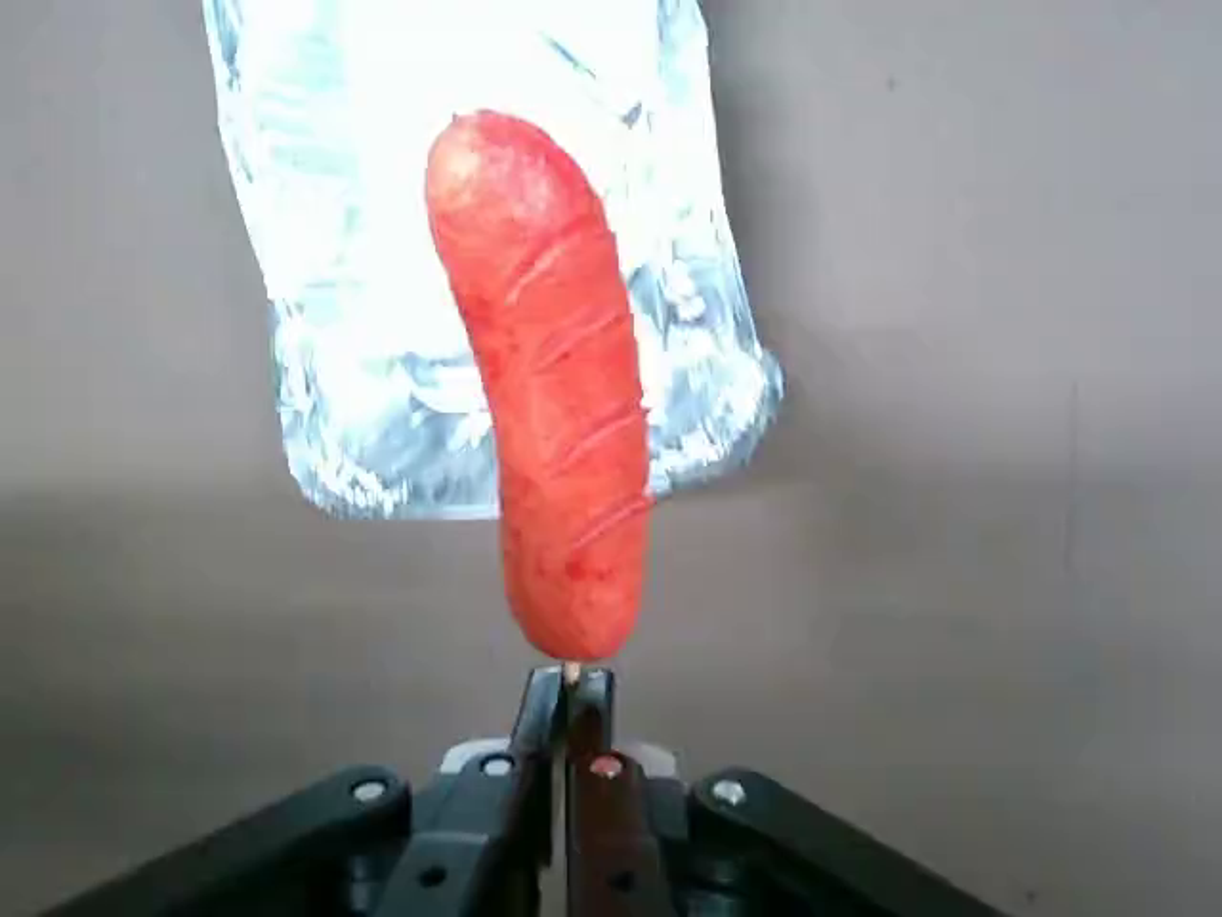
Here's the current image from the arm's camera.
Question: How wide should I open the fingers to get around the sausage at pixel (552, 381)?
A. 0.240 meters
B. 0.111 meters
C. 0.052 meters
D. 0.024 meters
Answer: D. 0.024 meters

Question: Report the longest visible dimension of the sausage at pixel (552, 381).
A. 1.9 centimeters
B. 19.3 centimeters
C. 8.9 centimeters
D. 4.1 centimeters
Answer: C. 8.9 centimeters

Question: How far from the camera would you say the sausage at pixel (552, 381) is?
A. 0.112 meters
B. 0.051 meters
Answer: A. 0.112 meters

